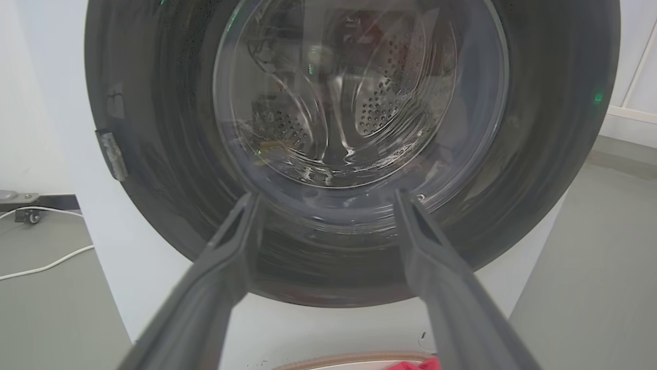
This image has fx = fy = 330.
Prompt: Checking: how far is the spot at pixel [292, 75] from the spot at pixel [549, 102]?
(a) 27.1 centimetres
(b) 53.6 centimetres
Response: a

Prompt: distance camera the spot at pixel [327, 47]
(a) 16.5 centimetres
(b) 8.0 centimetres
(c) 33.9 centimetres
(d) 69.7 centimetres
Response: c

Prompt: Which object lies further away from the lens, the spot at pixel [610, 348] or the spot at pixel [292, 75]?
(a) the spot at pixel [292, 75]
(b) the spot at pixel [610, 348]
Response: b

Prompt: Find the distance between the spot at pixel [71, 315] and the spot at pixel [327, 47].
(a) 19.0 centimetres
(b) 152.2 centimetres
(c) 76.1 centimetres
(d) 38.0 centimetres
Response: c

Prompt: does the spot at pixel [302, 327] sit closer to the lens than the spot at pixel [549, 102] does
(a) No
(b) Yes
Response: a

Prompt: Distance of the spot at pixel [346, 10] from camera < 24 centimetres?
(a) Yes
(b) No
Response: b

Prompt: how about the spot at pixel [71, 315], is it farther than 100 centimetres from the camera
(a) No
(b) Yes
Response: a

